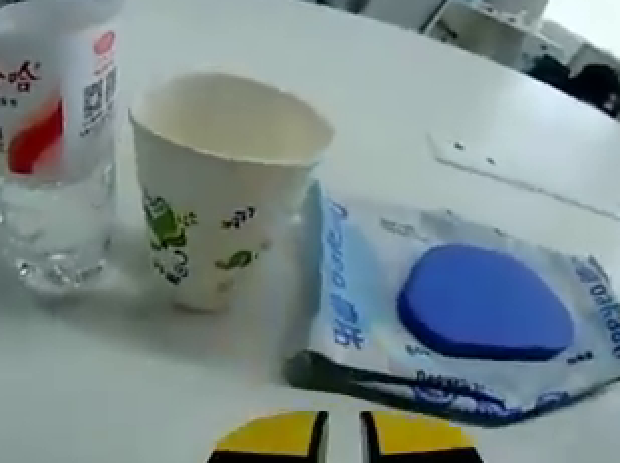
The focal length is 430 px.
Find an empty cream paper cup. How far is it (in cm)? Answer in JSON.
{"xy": [221, 203], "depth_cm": 13.4}
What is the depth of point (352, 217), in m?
0.233
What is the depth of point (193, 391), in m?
0.147
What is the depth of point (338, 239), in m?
0.208
